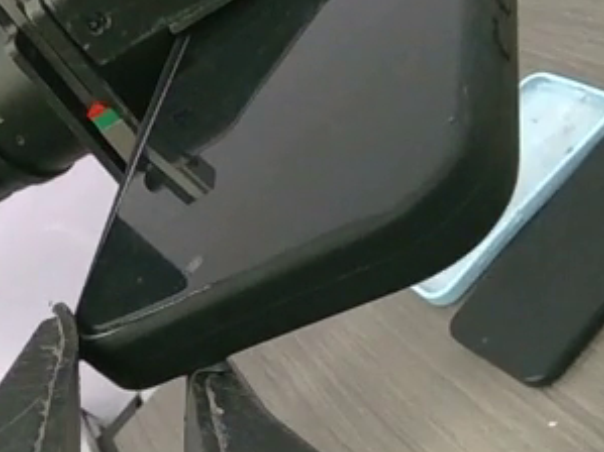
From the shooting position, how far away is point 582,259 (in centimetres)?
46.7

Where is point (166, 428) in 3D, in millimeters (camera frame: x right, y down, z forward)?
(-98, 146, 615)

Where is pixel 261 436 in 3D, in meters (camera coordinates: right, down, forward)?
(-0.005, 0.024, 0.097)

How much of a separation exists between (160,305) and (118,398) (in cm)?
61.4

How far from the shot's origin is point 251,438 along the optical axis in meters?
0.10

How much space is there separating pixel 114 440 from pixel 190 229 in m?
0.55

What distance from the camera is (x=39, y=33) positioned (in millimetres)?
201

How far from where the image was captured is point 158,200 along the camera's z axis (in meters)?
0.15

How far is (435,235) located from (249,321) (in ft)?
0.10

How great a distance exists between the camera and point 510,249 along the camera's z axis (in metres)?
0.50

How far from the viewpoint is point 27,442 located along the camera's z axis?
91 millimetres

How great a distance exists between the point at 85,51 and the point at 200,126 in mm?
55

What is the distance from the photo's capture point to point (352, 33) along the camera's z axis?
149mm

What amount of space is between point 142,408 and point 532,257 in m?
0.32

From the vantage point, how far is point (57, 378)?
11.6 centimetres

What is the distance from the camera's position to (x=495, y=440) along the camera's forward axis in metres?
0.44

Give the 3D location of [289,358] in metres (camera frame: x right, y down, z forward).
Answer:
(-0.010, 0.087, 0.578)

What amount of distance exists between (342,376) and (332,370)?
10 mm
